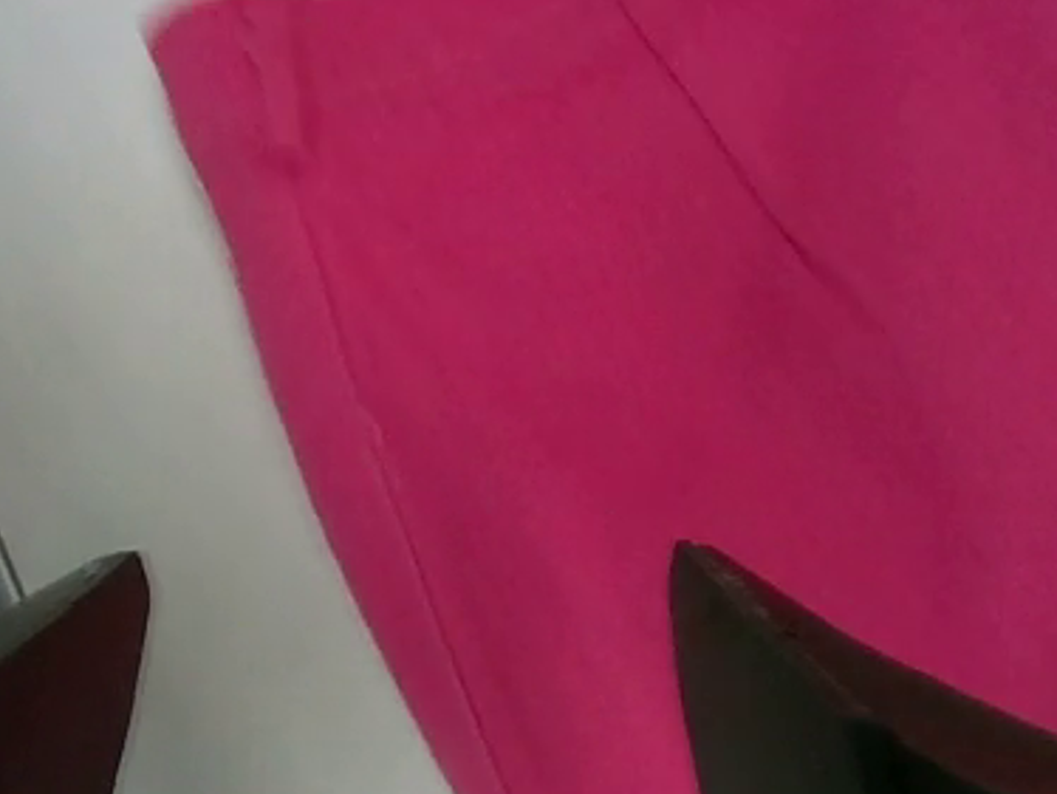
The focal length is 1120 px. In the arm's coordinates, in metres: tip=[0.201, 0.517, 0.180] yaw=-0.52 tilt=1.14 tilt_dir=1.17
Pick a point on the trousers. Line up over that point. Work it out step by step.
Trousers: pixel (809, 312)
Spot straight below the gripper: (573, 642)
Offset right in the image ~ 0.062 m
Offset up in the image ~ 0.077 m
Image right, in the arm's axes = (cos(yaw), sin(yaw)) = (cos(-0.52), sin(-0.52)) = (0.868, -0.497)
Image up, in the arm's axes = (-sin(yaw), cos(yaw)) = (0.497, 0.868)
Move = offset right * image right + offset up * image up = 0.062 * (0.868, -0.497) + 0.077 * (0.497, 0.868) = (0.092, 0.036) m
New position = tip + move = (0.201, 0.517) + (0.092, 0.036) = (0.293, 0.553) m
Distance to move = sqrt(0.092**2 + 0.036**2) = 0.099 m
Lined up before the move (within 0.02 m)? 0.099 >= 0.02, so no
